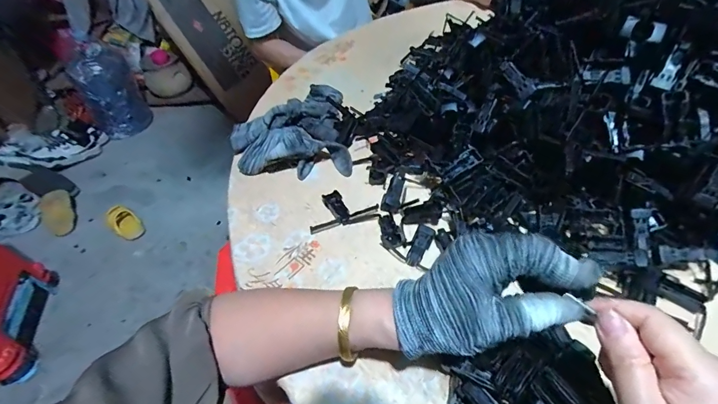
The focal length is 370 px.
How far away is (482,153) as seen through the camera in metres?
0.409

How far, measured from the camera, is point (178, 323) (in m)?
0.283

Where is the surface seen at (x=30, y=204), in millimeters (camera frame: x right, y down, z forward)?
(-1576, 13, 1753)

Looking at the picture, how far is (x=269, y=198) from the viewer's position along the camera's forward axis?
0.461 m

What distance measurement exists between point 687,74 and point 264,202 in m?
0.453

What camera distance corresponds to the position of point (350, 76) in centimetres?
70.8

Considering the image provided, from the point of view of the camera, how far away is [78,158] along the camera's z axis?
6.703 feet

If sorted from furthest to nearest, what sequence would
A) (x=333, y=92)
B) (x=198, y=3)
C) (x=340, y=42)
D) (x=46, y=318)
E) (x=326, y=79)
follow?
(x=198, y=3) > (x=46, y=318) > (x=340, y=42) > (x=326, y=79) > (x=333, y=92)

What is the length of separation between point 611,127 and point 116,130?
2.405 m

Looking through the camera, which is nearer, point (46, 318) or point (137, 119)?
point (46, 318)

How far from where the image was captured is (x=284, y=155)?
0.475m

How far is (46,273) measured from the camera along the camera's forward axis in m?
1.440

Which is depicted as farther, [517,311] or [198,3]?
[198,3]

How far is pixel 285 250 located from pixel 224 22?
6.983ft

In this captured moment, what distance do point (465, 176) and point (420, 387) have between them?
0.223 meters

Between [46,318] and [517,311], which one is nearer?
[517,311]

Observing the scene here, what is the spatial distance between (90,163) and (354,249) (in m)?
2.332

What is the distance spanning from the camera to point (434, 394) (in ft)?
0.986

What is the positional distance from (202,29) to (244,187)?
226.2 cm

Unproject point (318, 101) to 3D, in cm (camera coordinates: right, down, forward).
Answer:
(-6.7, -16.8, 61.2)

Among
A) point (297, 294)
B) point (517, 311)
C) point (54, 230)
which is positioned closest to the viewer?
point (517, 311)

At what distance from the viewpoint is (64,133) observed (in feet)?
6.323

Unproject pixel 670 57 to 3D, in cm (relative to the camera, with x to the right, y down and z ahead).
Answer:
(28.9, -13.4, 34.0)
